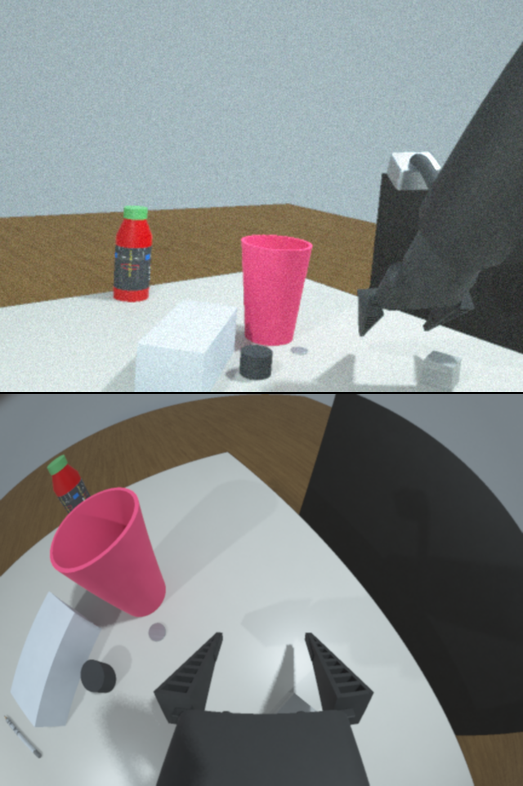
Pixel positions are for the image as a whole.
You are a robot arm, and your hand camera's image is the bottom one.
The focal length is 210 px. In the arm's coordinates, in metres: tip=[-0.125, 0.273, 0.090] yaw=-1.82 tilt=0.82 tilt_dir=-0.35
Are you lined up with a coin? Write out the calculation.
Coin: pixel (157, 631)
Going straight down, the gripper lands at: (260, 643)
Error right in the picture ≈ -0.102 m
Error up in the picture ≈ 0.004 m
Picture right, in the arm's axes = (cos(yaw), sin(yaw)) = (cos(-1.82), sin(-1.82)) = (-0.247, -0.969)
Picture up, in the arm's axes = (-sin(yaw), cos(yaw)) = (0.969, -0.247)
Move = error right * picture right + error up * picture up = -0.102 * (-0.247, -0.969) + 0.004 * (0.969, -0.247) = (0.029, 0.098) m
Goal = tip + move = (-0.125, 0.273) + (0.029, 0.098) = (-0.096, 0.371) m
Length of the move = sqrt(0.029^2 + 0.098^2) = 0.102 m
Lined up (within 0.02 m)? 0.102 >= 0.02, so no
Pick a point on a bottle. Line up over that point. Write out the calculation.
Bottle: pixel (67, 484)
Going straight down, the gripper lands at: (260, 643)
Error right in the picture ≈ -0.273 m
Error up in the picture ≈ 0.161 m
Picture right, in the arm's axes = (cos(yaw), sin(yaw)) = (cos(-1.82), sin(-1.82)) = (-0.247, -0.969)
Picture up, in the arm's axes = (-sin(yaw), cos(yaw)) = (0.969, -0.247)
Move = error right * picture right + error up * picture up = -0.273 * (-0.247, -0.969) + 0.161 * (0.969, -0.247) = (0.223, 0.225) m
Goal = tip + move = (-0.125, 0.273) + (0.223, 0.225) = (0.098, 0.498) m
Length of the move = sqrt(0.223^2 + 0.225^2) = 0.317 m
Lined up already (within 0.02 m)? 0.317 >= 0.02, so no
